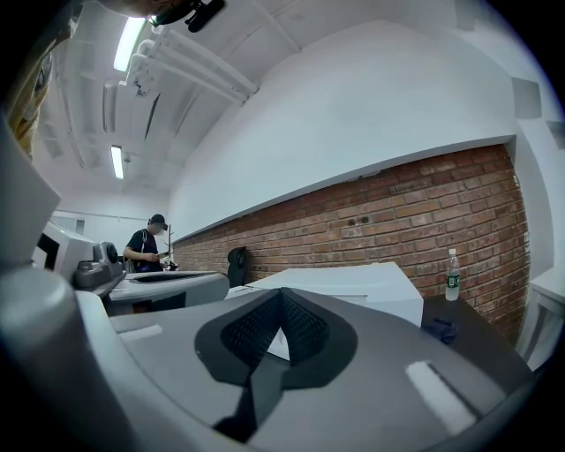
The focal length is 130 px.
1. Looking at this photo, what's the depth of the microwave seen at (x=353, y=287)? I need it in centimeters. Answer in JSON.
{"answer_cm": 26.9}
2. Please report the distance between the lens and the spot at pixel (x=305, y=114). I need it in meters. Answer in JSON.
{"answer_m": 0.735}
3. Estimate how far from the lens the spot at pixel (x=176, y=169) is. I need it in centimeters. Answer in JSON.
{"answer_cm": 264.6}
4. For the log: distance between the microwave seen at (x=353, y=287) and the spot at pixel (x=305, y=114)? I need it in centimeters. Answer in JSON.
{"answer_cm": 99.4}
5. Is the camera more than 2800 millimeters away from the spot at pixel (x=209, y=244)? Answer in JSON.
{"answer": false}
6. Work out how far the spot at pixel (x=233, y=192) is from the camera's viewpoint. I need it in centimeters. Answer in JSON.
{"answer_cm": 112.5}
